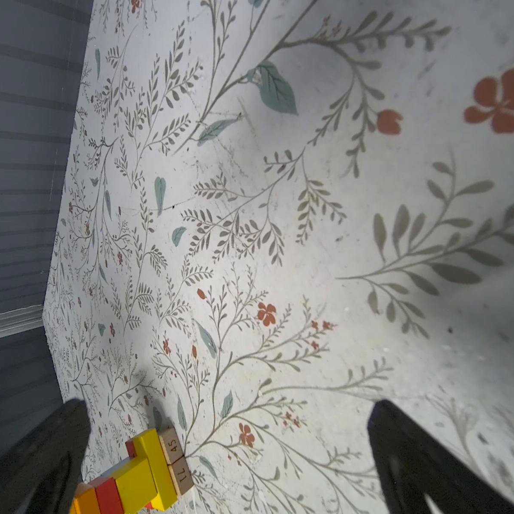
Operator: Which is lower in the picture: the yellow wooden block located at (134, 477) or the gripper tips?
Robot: the yellow wooden block located at (134, 477)
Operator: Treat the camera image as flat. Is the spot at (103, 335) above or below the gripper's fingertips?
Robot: above
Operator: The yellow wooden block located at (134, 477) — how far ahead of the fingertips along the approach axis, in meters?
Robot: 0.080
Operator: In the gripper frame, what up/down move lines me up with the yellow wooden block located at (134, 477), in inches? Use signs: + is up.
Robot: -7.5
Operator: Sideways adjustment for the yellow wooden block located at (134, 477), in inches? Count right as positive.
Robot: -3.2
